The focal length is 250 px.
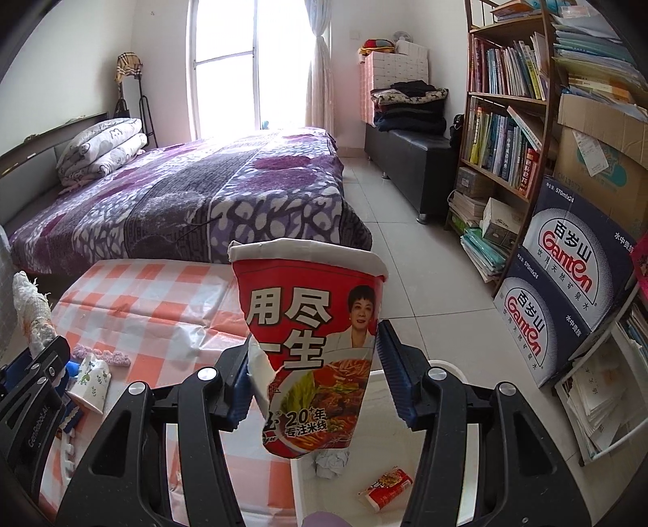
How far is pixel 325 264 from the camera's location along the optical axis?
0.288 feet

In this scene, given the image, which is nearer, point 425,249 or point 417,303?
point 417,303

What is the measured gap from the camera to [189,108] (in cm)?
193.5

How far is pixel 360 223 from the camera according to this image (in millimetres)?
536

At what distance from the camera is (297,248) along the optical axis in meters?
0.086

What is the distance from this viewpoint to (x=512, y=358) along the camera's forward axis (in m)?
0.536

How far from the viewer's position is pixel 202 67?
5.665 ft

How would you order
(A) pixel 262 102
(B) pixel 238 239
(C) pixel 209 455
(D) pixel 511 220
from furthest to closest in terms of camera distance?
(A) pixel 262 102, (D) pixel 511 220, (B) pixel 238 239, (C) pixel 209 455

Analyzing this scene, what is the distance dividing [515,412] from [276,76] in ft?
8.814

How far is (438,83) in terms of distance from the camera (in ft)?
4.393

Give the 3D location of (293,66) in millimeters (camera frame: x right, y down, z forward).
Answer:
(-297, -1907, 1834)

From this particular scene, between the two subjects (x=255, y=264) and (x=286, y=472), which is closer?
(x=255, y=264)

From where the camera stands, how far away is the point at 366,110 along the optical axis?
184.2 cm

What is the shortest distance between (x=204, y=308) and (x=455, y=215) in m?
1.069

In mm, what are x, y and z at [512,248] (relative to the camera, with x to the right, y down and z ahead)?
(647, -57, 679)

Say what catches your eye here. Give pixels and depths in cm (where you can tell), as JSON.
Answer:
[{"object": "dark bench", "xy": [409, 158], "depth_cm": 113.3}, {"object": "crumpled paper", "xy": [332, 462], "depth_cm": 34.7}, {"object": "white bin", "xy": [445, 367]}, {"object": "red packet", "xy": [386, 487]}, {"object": "bookshelf", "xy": [506, 121], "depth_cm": 60.4}]

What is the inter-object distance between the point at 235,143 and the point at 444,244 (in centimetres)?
114.7

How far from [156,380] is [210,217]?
1.129 ft
